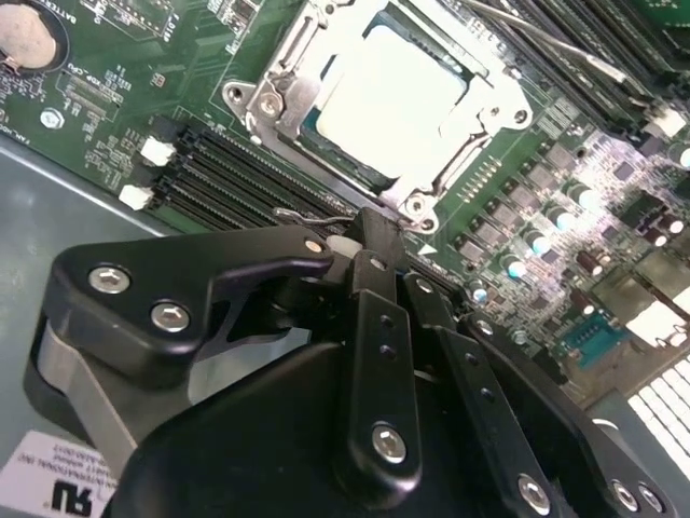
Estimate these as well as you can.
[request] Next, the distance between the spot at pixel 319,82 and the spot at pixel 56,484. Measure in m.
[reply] 0.139 m.
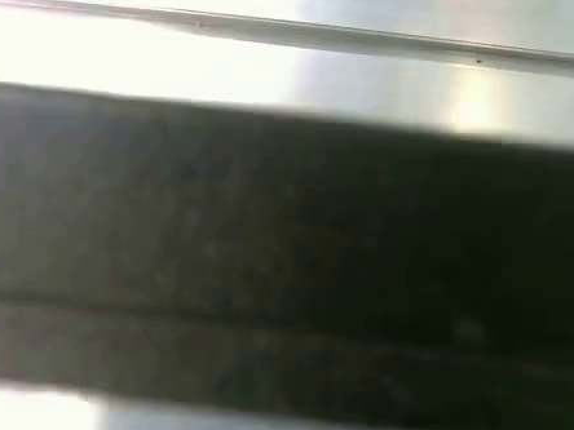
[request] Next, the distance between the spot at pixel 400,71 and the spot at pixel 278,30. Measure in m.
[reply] 0.050 m.
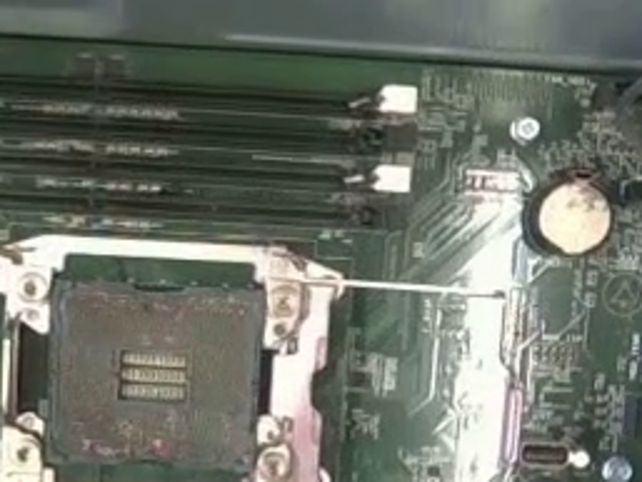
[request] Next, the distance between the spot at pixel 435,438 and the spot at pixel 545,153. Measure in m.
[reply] 0.087 m.
